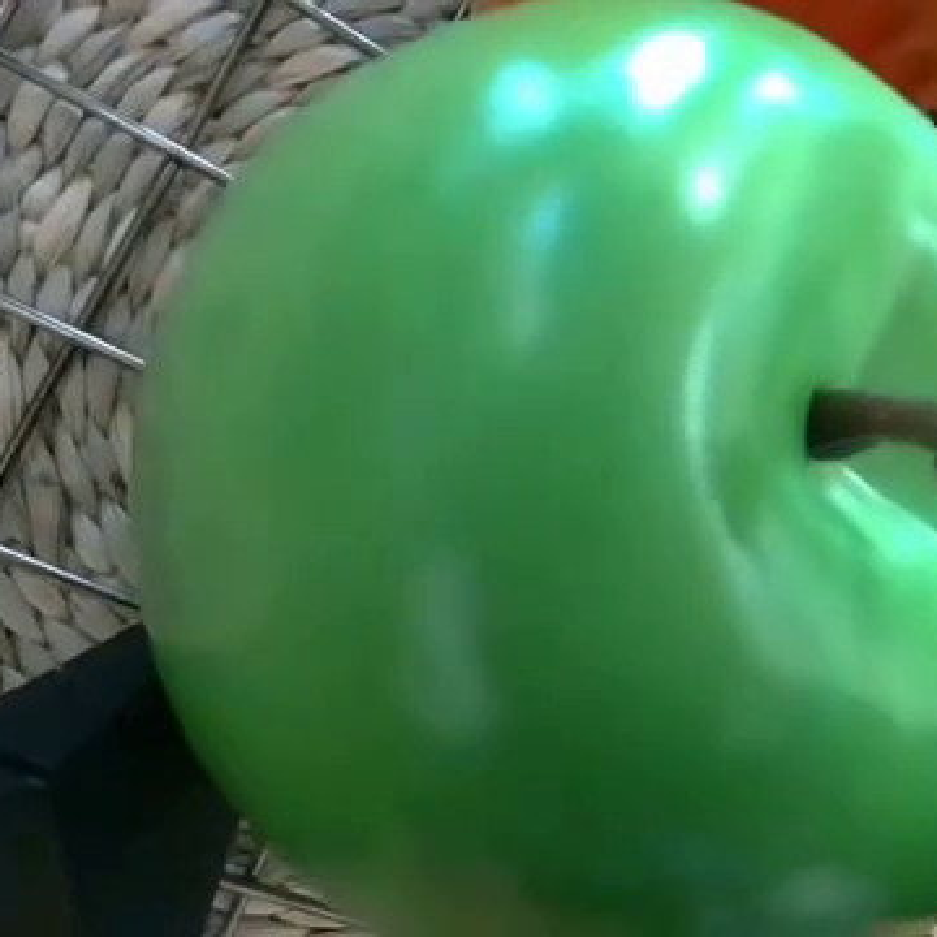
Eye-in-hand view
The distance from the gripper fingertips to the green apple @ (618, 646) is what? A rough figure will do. The gap from the gripper tips to the green apple @ (618, 646) is around 2 inches.
